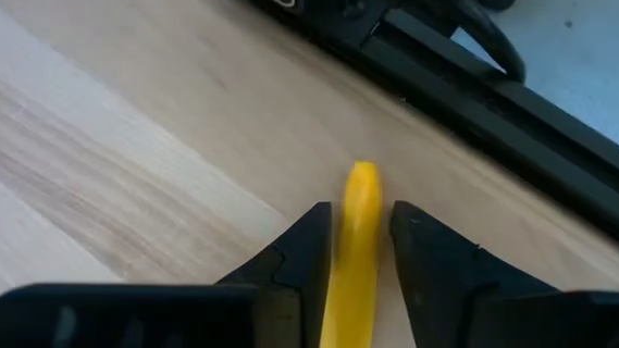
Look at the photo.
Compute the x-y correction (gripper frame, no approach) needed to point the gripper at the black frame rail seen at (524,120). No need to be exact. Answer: Move the gripper 5 centimeters to the right and 3 centimeters up.
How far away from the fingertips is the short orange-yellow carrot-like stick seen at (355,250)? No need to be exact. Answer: 1 centimeter.
